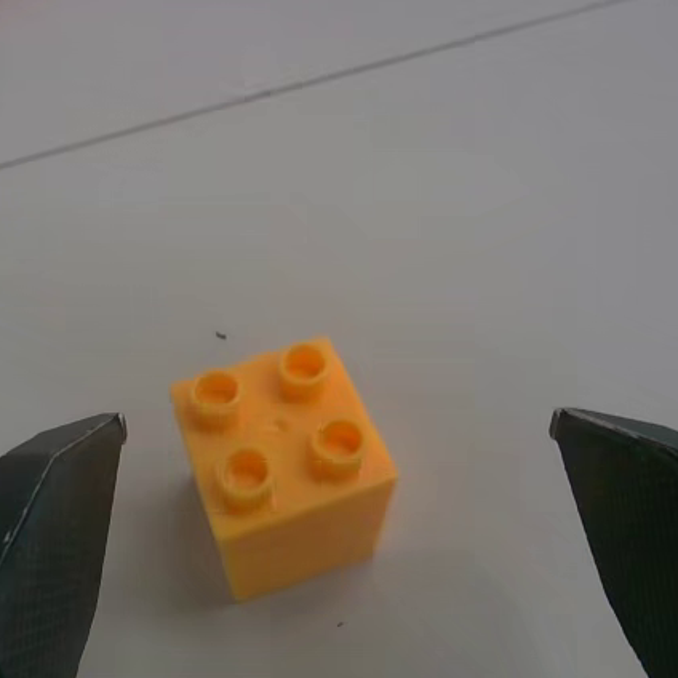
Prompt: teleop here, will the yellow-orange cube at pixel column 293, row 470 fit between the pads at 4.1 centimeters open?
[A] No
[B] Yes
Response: [B]

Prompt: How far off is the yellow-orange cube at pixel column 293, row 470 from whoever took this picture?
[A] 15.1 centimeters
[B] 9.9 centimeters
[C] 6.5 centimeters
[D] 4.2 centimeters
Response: [B]

